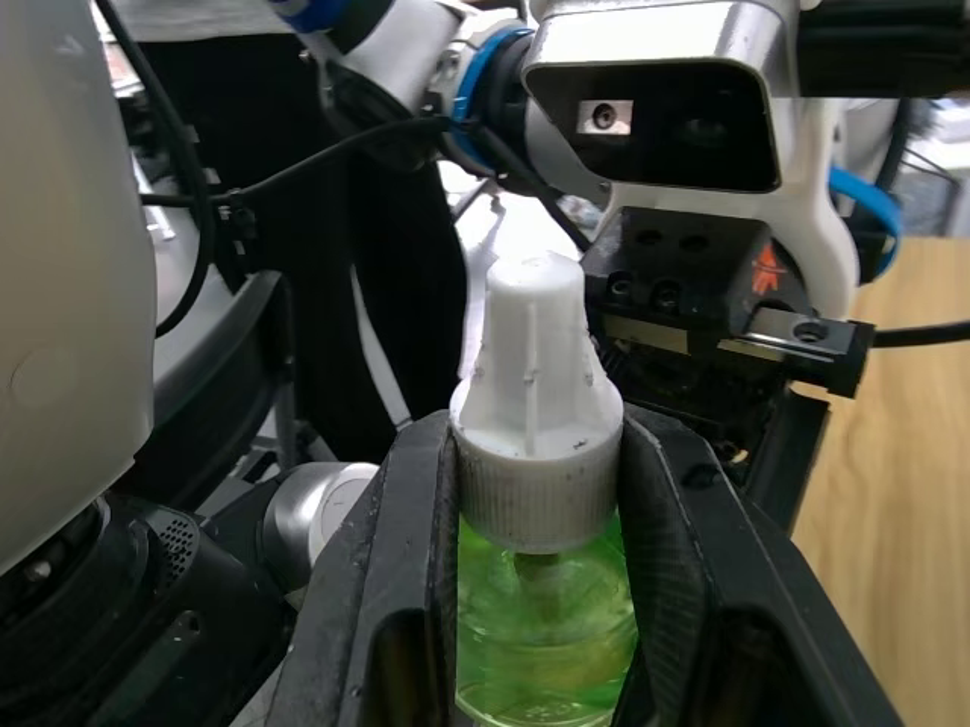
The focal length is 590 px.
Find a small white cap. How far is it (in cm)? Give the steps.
Location: (537, 415)
Opposite edges: (518, 260), (553, 552)
Apparent size = √((553 - 518)² + (552 - 260)²) = 294 px
Real size ≈ 4.4 cm
Distance from the camera = focal length · real size / apparent size = 590 · 4.4 / 294 = 8.8 cm
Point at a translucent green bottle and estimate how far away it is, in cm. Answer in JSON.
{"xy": [547, 629], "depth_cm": 10.2}
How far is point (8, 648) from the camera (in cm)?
19.7
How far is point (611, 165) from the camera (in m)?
0.124
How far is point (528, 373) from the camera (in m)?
0.082
